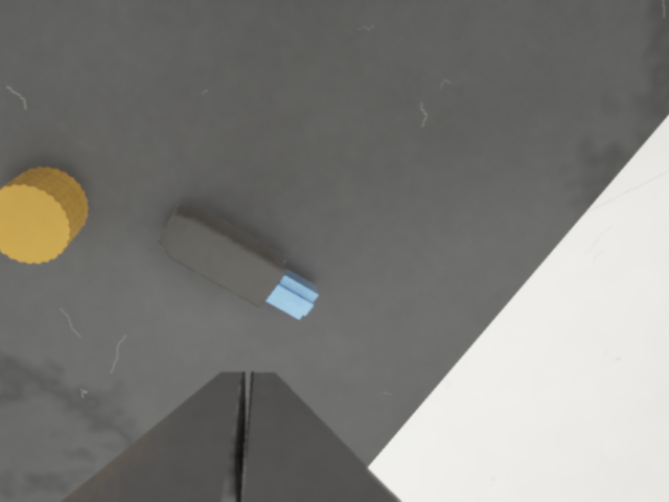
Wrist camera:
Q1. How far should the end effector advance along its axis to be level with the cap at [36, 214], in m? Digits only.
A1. 0.058

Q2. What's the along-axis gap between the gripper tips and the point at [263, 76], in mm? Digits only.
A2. 77

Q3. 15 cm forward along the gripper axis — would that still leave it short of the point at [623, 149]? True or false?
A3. False.

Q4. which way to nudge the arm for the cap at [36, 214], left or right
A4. left

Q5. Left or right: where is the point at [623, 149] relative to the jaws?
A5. right

